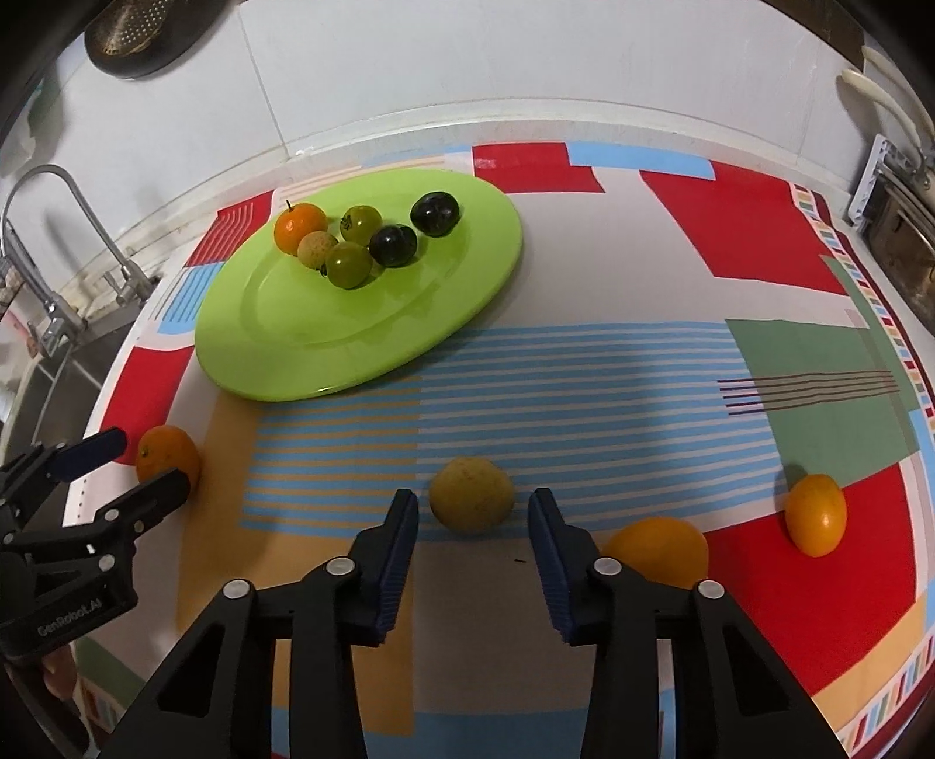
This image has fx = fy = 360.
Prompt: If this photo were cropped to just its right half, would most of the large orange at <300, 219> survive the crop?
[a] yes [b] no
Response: [b]

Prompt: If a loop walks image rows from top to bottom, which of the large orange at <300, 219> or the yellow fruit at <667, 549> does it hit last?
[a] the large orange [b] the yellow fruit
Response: [b]

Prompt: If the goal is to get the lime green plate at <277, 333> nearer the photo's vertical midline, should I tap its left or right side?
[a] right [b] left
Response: [b]

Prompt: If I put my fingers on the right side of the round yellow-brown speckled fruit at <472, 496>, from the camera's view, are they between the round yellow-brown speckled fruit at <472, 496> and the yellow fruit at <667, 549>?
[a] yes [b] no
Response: [a]

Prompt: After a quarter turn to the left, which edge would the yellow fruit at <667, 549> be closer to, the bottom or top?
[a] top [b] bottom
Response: [a]

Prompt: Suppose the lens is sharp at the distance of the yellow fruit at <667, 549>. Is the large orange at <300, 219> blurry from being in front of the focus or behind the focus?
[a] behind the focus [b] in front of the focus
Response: [a]

